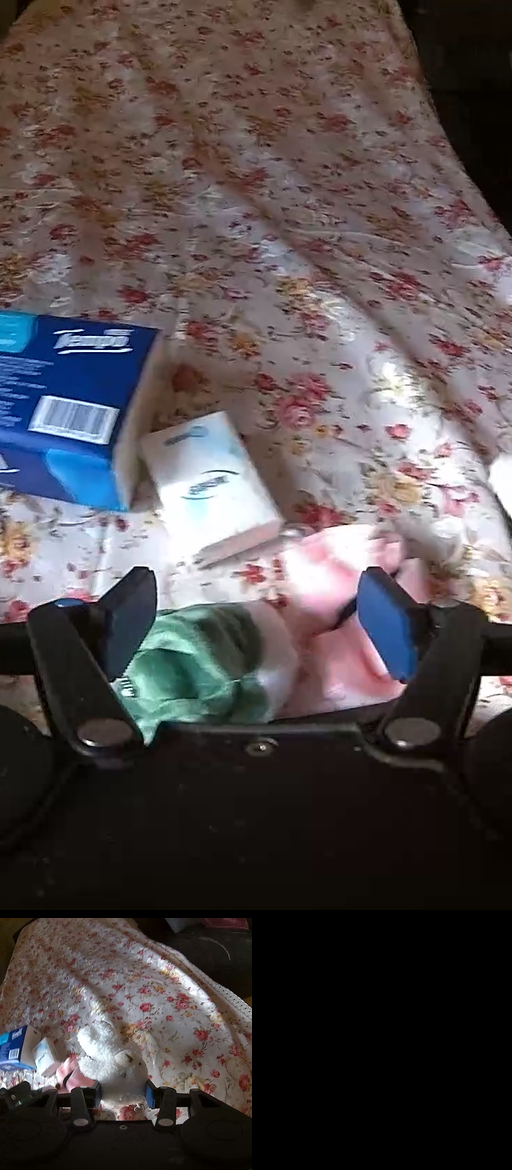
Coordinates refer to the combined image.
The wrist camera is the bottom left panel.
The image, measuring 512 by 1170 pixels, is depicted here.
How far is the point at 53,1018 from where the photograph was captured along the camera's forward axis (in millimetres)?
339

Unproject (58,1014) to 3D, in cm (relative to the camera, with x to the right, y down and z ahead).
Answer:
(-17.5, -7.5, 34.1)

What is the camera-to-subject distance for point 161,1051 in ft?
0.70

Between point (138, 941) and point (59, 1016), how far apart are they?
0.40 m

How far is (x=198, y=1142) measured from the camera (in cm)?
4.1

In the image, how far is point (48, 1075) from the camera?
254 mm

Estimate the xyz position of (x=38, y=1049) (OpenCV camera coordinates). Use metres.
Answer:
(-0.182, 0.011, 0.264)

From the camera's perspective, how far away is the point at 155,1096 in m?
0.10

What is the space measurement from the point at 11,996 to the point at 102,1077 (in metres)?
0.64

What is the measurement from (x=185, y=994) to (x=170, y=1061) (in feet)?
0.54

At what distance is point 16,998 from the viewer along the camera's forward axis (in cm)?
46.7

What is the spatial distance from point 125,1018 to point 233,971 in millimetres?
518

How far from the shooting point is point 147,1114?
17.6 cm

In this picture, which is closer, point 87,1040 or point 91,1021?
point 87,1040

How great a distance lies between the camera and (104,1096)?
0.12m

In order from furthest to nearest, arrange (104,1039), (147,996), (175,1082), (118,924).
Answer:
(118,924) → (147,996) → (175,1082) → (104,1039)

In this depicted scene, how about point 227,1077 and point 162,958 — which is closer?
point 227,1077
